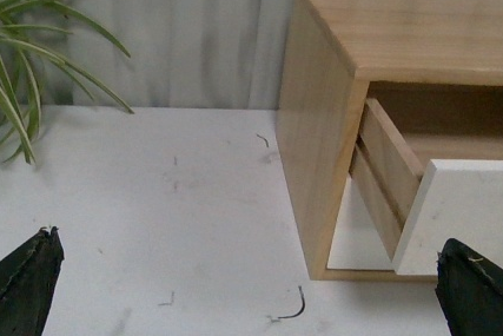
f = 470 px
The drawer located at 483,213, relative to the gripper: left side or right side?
right
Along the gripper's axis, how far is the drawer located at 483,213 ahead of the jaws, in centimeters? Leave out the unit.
12.1
